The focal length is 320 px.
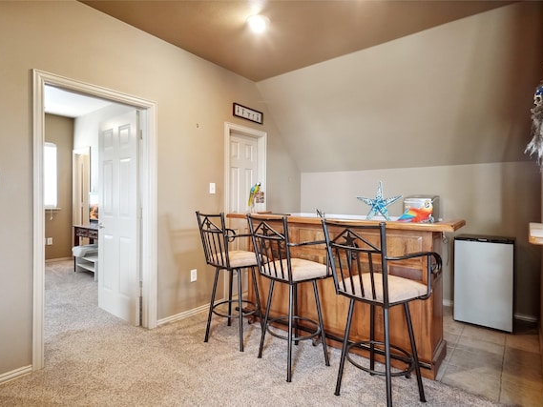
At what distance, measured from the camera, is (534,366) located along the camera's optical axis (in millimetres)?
2286

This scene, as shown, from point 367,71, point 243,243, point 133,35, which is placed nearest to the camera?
point 133,35

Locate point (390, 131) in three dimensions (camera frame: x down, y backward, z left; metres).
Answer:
(-0.82, -3.66, -1.35)

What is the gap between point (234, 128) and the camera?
12.0 feet

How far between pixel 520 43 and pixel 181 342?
11.8 feet

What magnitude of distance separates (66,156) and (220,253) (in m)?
4.86

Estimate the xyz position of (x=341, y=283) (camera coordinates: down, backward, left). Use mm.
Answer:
(560, -2247, -486)

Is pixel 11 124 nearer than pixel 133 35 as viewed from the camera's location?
Yes

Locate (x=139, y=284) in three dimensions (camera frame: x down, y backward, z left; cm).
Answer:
(74, -289, 120)

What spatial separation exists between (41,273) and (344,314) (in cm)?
219

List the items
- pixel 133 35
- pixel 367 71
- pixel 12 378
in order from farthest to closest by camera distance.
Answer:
1. pixel 367 71
2. pixel 133 35
3. pixel 12 378

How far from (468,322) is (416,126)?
2.03 meters

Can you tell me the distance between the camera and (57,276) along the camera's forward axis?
463 centimetres

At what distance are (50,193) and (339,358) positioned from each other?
5743 mm

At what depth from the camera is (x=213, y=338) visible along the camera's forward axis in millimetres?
2643

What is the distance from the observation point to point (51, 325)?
9.43 ft

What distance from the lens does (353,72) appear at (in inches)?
131

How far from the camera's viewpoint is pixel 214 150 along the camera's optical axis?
11.2 ft

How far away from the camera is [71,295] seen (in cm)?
380

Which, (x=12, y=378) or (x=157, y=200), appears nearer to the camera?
(x=12, y=378)

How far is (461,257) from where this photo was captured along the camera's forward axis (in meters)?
3.11

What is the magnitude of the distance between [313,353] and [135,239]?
1822mm

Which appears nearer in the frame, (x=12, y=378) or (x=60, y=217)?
(x=12, y=378)
